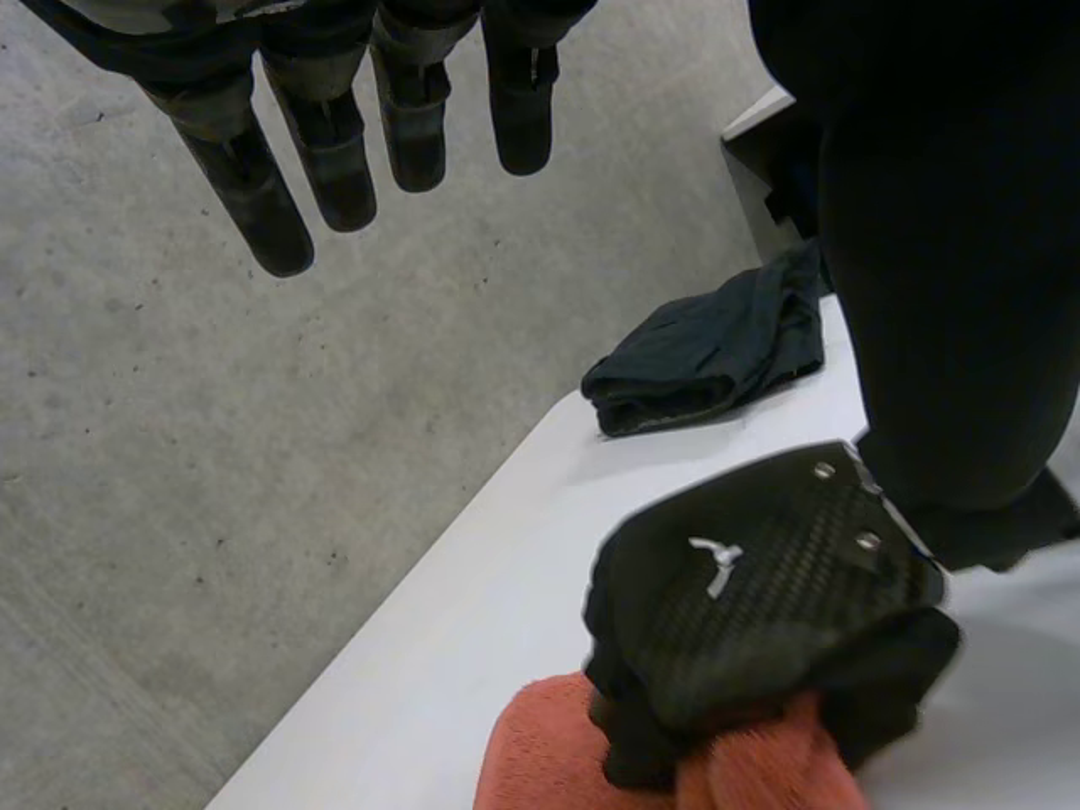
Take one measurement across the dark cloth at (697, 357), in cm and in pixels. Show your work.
Physical size ~ 24.4 cm
Edges: (593, 403), (817, 305)
Size in the image = sqrt((817 - 593)**2 + (403 - 305)**2) = 244 px
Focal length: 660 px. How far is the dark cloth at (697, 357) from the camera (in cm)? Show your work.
Distance from the camera = focal length * physical size / size in the image = 660 * 24.4 / 244 = 66.0 cm
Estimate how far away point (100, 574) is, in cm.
56.1
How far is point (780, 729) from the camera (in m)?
0.202
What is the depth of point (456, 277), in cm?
92.7
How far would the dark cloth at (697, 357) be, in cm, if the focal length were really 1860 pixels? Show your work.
Distance from the camera = focal length * physical size / size in the image = 1860 * 24.4 / 244 = 186.0 cm
